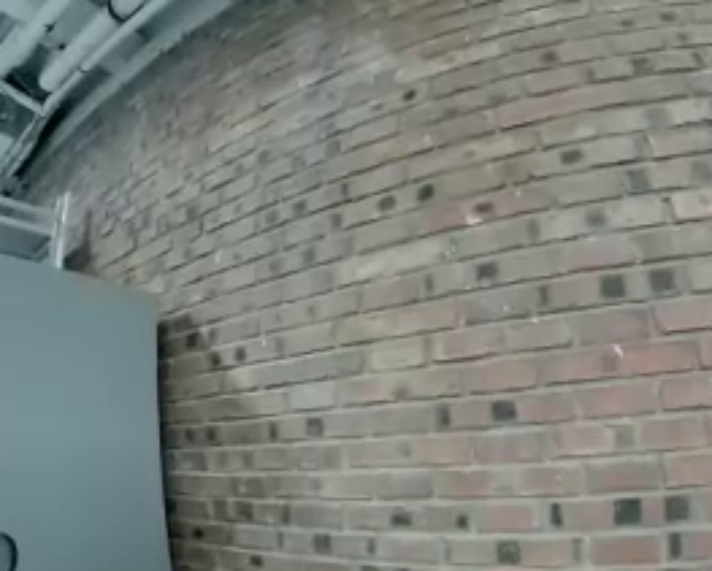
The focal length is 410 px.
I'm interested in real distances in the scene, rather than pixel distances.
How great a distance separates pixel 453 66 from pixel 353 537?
3.174 feet

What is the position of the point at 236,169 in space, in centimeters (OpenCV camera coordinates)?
(-30.0, -30.3, 105.0)

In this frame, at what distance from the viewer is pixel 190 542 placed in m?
0.832

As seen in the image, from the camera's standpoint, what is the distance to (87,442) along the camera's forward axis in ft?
2.297

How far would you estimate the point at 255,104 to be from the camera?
1.087m

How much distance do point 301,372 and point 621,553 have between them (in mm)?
661

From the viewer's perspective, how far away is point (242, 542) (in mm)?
766

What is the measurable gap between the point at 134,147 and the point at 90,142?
0.406 m

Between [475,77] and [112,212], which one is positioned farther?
[112,212]

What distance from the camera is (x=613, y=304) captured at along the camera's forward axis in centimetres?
58.5

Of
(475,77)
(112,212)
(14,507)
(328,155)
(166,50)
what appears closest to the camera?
(14,507)

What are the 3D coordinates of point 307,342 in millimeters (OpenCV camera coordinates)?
(-98, 112, 818)

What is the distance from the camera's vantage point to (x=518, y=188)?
70.7 cm

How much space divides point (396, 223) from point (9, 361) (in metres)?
0.760

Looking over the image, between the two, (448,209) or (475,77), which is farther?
(475,77)

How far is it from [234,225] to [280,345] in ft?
1.114

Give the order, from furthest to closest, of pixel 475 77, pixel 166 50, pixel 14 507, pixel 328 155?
1. pixel 166 50
2. pixel 328 155
3. pixel 475 77
4. pixel 14 507

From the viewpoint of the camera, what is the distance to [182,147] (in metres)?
1.197

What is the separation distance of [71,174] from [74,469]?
1.401 meters

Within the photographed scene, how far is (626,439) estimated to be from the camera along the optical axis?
1.696 feet

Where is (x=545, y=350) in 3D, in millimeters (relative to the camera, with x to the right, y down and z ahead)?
(303, 94, 612)

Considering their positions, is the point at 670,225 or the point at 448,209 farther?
the point at 448,209

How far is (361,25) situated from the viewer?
998mm
